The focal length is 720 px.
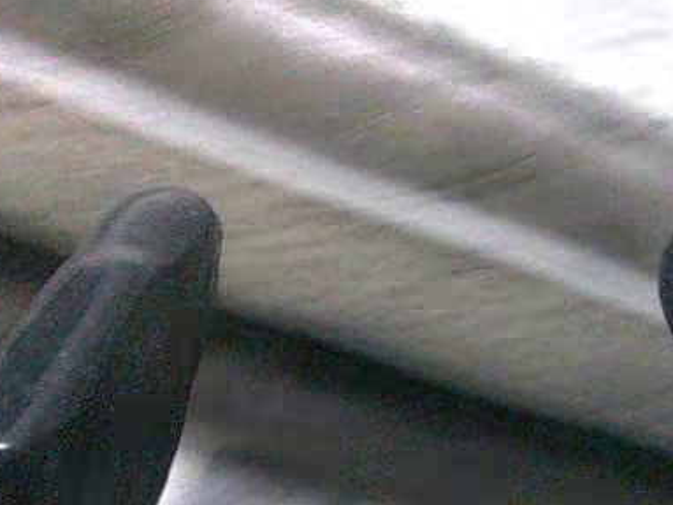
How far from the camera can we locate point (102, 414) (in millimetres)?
67

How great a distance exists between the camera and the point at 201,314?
9.3cm

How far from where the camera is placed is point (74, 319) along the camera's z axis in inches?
2.72

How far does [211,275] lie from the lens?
0.10 metres

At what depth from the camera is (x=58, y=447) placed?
0.203 ft

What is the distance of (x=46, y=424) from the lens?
6.1cm

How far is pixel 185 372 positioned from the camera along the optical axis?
3.44 inches
